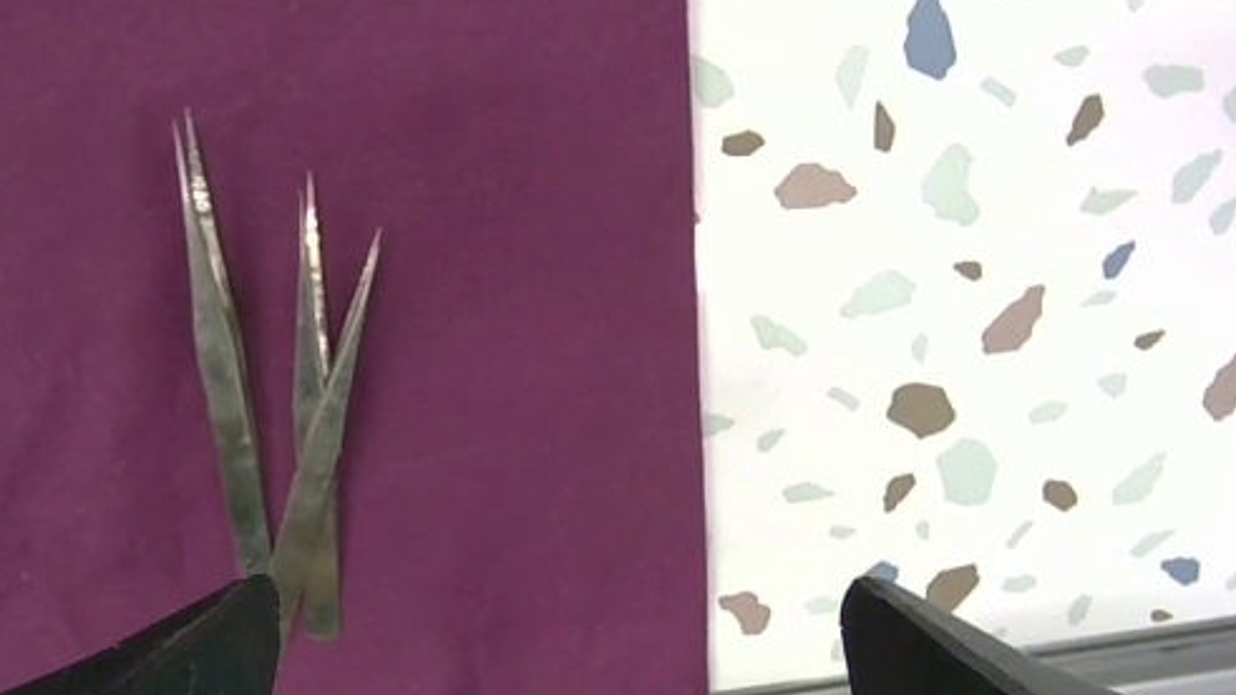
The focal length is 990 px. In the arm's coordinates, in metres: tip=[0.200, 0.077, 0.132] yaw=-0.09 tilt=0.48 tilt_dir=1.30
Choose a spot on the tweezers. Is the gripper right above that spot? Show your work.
Tweezers: at (300, 557)
Going straight down, the gripper lands at: (519, 371)
Error right in the picture ≈ -0.062 m
Error up in the picture ≈ -0.052 m
Picture right, in the arm's axes = (cos(yaw), sin(yaw)) = (cos(-0.09), sin(-0.09)) = (0.996, -0.090)
Picture up, in the arm's axes = (-sin(yaw), cos(yaw)) = (0.090, 0.996)
Move = error right × picture right + error up × picture up = -0.062 × (0.996, -0.090) + (-0.052) × (0.090, 0.996) = (-0.066, -0.046) m
Goal = tip + move = (0.200, 0.077) + (-0.066, -0.046) = (0.134, 0.031) m
Length of the move = √((-0.066)² + (-0.046)²) = 0.080 m
Lined up (within 0.02 m)? 0.080 ≥ 0.02, so no
